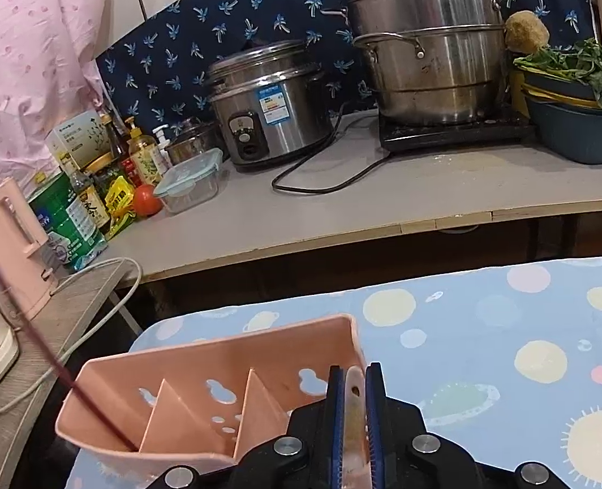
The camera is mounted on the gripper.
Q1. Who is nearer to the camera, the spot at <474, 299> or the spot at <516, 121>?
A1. spot at <474, 299>

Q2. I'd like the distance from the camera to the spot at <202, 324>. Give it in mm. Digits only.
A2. 439

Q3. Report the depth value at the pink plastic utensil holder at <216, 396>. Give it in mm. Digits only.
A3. 194

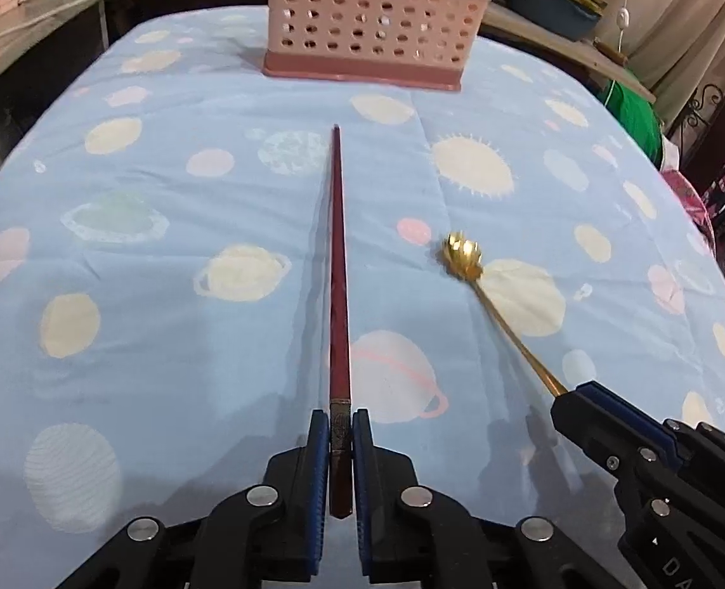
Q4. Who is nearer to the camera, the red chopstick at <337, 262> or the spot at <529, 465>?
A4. spot at <529, 465>

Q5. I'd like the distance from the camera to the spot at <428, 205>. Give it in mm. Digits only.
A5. 227

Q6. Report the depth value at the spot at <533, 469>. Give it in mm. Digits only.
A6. 149

